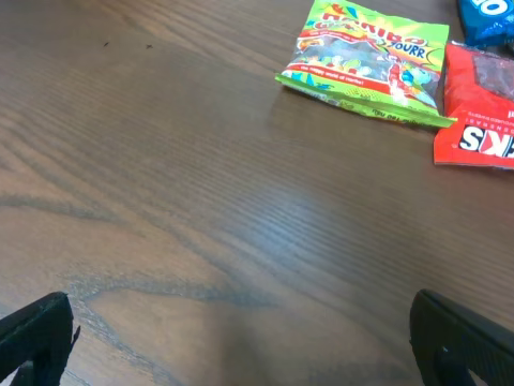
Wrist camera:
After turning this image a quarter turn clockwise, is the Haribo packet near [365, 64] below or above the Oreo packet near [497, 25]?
above
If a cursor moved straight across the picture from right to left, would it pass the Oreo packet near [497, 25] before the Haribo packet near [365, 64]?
yes
